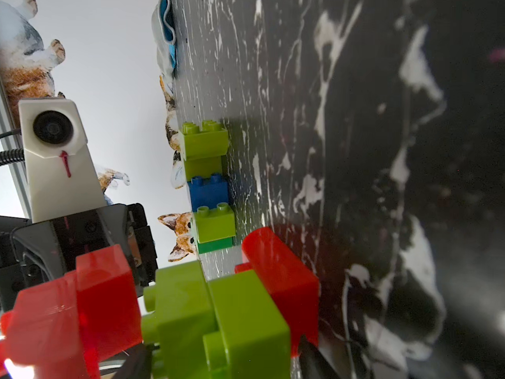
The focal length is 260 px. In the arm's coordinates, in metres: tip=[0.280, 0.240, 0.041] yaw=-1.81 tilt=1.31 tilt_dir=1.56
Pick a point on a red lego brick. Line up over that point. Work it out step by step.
Red lego brick: pixel (288, 279)
Where the gripper would land: (228, 357)
Offset right in the image ≈ -0.010 m (as if seen from straight overhead; perspective puts the point's pixel right of the landing spot)
Offset up in the image ≈ 0.021 m
Image right, in the arm's axes = (cos(yaw), sin(yaw)) = (cos(-1.81), sin(-1.81)) = (-0.237, -0.972)
Image up, in the arm's axes = (-sin(yaw), cos(yaw)) = (0.972, -0.237)
Move = offset right × image right + offset up × image up = -0.010 × (-0.237, -0.972) + 0.021 × (0.972, -0.237) = (0.023, 0.005) m
New position = tip + move = (0.280, 0.240) + (0.023, 0.005) = (0.303, 0.245) m
Distance to move = √(0.023² + 0.005²) = 0.024 m
Lined up to begin with (within 0.02 m)? 0.024 ≥ 0.02, so no
